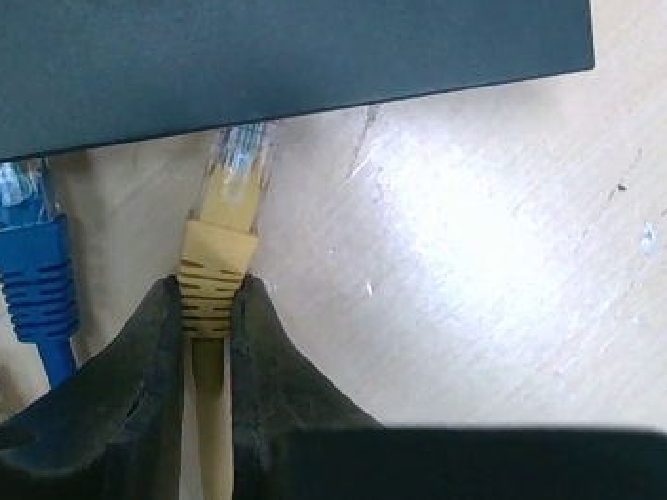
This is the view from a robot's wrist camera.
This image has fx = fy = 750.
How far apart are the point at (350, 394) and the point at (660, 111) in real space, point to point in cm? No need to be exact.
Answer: 9
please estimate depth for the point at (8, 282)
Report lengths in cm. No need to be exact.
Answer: 13
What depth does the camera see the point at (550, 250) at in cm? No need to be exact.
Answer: 16
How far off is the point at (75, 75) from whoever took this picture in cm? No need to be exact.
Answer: 12
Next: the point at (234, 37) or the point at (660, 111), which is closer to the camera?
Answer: point at (234, 37)
